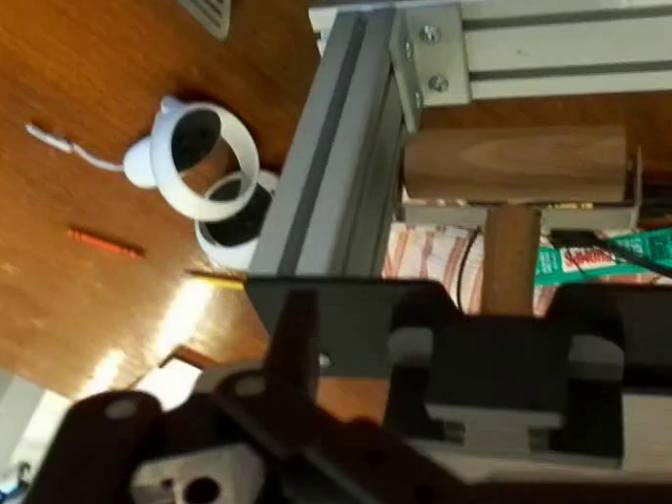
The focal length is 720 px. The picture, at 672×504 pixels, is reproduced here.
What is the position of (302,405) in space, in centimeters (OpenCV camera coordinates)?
(-0.5, 2.3, 11.0)

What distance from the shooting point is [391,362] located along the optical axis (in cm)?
33.1

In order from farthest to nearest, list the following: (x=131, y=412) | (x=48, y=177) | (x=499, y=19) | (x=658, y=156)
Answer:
(x=48, y=177) > (x=658, y=156) > (x=499, y=19) > (x=131, y=412)

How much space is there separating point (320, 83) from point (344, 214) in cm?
10.7

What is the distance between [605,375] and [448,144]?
146 millimetres

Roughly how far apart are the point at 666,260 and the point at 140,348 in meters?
0.66

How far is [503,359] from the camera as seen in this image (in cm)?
28.4

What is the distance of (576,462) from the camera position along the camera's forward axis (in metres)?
0.29

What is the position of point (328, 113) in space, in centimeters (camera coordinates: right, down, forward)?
(-0.4, -7.6, 38.9)

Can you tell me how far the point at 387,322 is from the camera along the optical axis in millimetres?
321

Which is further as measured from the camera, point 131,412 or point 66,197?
point 66,197

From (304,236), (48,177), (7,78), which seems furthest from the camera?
(48,177)

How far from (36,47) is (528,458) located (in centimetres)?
50.0

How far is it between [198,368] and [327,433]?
903mm

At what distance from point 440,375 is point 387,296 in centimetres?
4.2

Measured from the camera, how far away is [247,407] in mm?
110

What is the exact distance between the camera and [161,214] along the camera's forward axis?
72.7 cm

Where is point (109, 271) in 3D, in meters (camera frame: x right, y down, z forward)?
(-0.254, 0.022, 0.824)

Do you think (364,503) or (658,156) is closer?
(364,503)

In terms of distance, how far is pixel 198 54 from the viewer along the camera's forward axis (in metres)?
0.56

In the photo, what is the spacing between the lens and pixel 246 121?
0.61 m

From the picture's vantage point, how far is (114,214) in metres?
0.74
